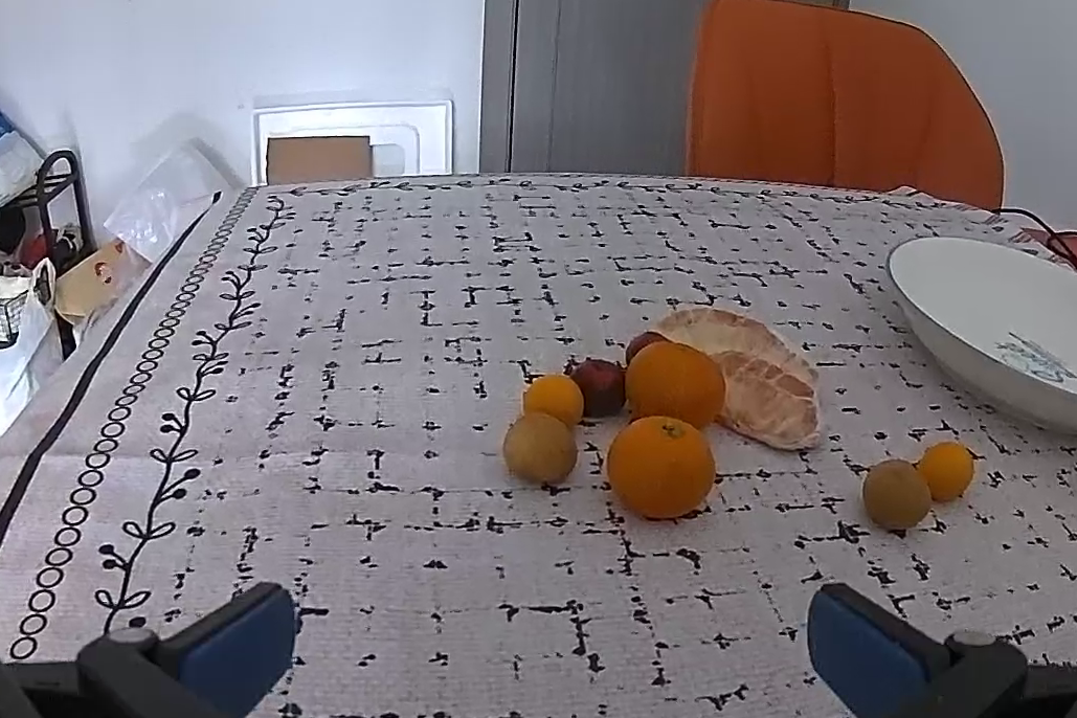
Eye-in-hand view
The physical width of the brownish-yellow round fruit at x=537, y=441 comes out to 3 cm.
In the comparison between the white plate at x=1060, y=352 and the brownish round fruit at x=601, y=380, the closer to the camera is the brownish round fruit.
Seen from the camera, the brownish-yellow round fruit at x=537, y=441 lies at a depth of 29 cm.
